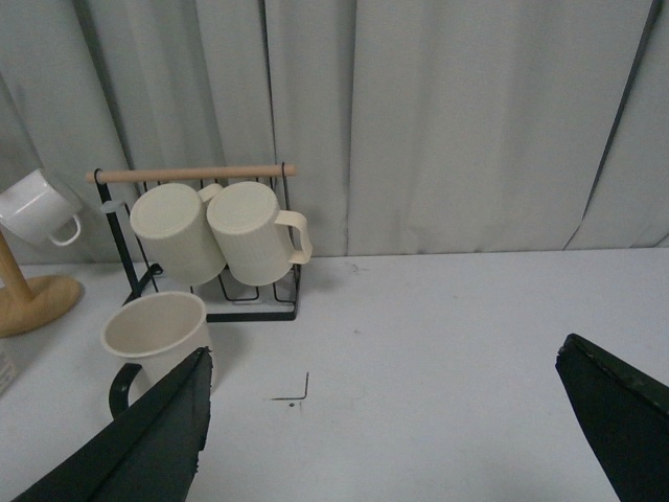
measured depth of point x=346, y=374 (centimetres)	44.9
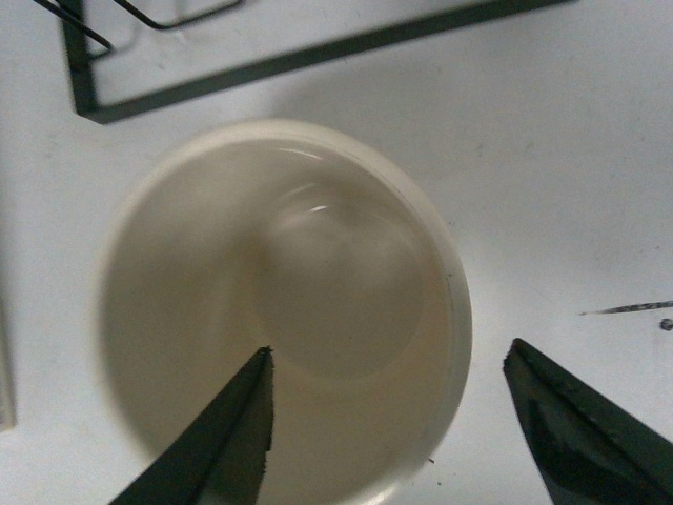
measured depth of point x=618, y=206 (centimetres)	15.8
